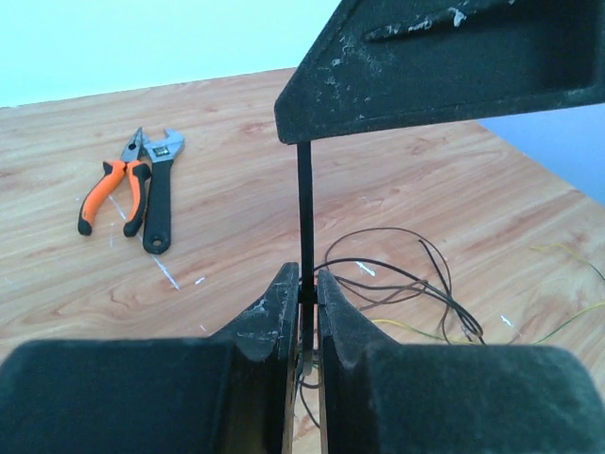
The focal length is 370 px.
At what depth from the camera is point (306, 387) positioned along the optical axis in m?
0.278

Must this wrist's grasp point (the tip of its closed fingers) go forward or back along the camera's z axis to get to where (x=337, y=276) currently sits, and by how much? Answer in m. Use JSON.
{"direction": "forward", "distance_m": 0.204}

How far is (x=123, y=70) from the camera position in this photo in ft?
1.707

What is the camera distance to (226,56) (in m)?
0.590

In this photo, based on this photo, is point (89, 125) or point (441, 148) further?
point (441, 148)

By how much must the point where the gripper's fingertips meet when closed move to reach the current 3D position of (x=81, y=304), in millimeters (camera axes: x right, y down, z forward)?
(-183, 41, 147)

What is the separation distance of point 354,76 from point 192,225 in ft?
0.995

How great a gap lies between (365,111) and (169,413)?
0.089 meters

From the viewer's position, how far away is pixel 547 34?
81mm

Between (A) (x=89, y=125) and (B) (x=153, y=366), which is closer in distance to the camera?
(B) (x=153, y=366)

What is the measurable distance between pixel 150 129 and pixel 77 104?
110mm

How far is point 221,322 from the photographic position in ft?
0.998

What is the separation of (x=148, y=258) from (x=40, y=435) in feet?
1.085

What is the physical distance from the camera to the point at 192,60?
1.851ft

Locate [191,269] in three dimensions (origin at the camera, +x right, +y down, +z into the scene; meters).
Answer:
(-0.106, 0.035, 0.335)

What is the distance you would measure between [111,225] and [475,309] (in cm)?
36.1

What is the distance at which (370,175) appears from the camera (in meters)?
0.473

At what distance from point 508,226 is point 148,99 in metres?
0.505

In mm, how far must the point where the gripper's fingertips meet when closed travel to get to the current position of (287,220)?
248

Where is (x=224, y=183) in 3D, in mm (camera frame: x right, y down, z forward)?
(-95, -53, 419)

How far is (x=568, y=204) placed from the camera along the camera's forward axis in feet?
1.631

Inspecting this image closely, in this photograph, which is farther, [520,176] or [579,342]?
[520,176]

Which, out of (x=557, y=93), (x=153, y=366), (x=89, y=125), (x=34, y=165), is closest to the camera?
(x=153, y=366)

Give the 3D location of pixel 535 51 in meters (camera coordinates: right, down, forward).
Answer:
(0.051, -0.040, 0.082)

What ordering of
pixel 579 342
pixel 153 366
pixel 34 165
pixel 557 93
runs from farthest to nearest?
pixel 34 165 → pixel 579 342 → pixel 557 93 → pixel 153 366

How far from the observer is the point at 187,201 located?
39.1 cm

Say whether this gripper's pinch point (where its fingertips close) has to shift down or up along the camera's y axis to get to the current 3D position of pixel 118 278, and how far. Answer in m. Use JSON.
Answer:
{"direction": "down", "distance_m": 0.023}
